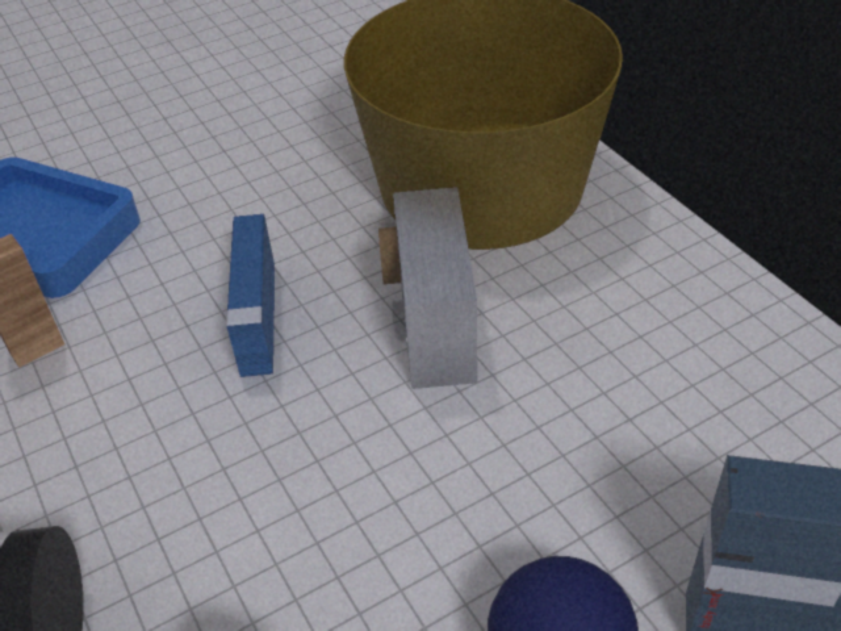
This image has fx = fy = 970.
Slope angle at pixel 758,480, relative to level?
around 0°
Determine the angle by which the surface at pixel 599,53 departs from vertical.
around 9°
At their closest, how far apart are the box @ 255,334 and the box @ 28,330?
around 10 centimetres
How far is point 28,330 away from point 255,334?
around 12 centimetres
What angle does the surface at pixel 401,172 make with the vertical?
around 9°
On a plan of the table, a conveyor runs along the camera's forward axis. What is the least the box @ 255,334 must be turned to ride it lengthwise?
around 3°
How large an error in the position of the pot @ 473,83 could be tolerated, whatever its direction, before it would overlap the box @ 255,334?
around 7 centimetres
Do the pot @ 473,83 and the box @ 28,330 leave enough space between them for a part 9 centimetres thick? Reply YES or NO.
YES
